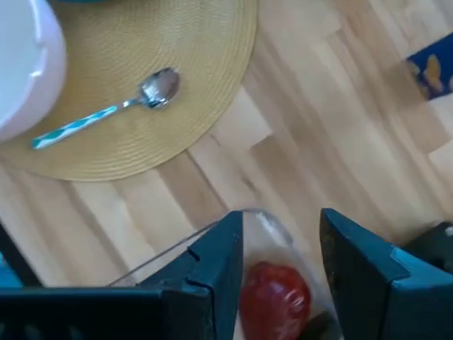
Q1. Would the horizontal pixel coordinate of the centre be larger than that of the striped handle?
A1. yes

Q2. To centre the striped handle in the frame, would a left or right pan of the camera help?
A2. left

Q3. Which direction of camera yaw, right or left, would bring the woven tan placemat seen at (130, 37) closer to the middle of the image?
A3. left

